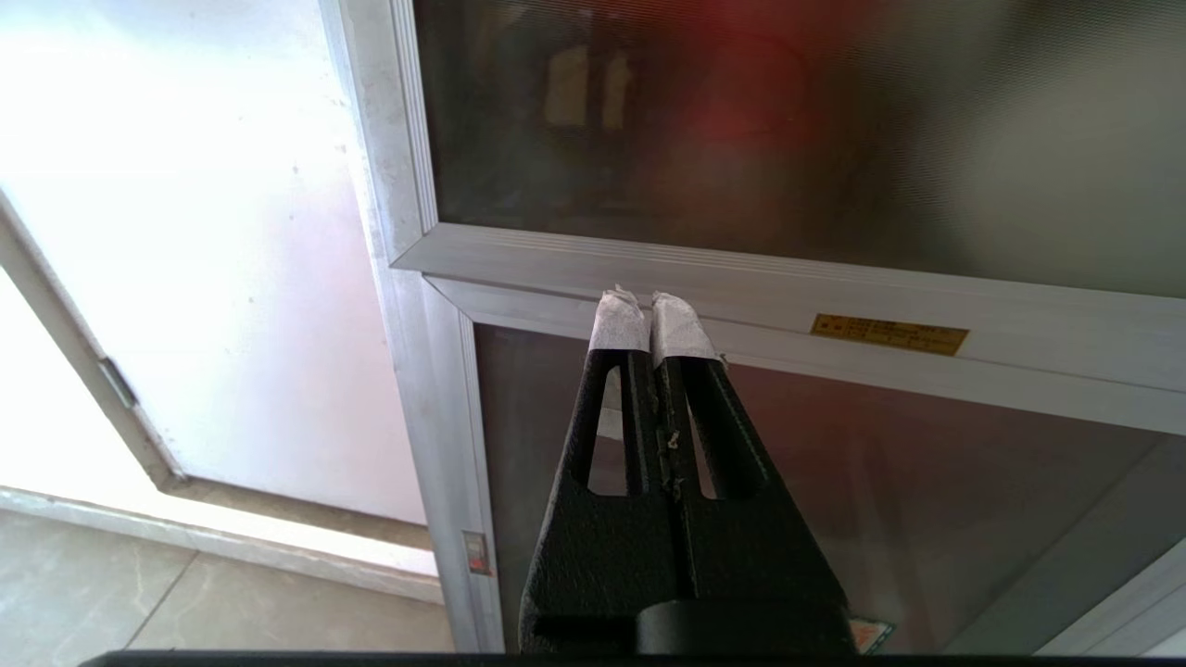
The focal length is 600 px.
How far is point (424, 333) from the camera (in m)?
0.44
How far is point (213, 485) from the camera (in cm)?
110.1
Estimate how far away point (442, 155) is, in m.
0.36
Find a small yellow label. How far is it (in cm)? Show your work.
Pixel: (889, 334)
Edges: (811, 326), (962, 343)
Size in pixels = √((962 - 811)² + (343 - 326)²) = 152 px
Physical size ≈ 9.0 cm
Distance from the camera = focal length · physical size / size in pixels = 600 · 9.0 / 152 = 35.5 cm
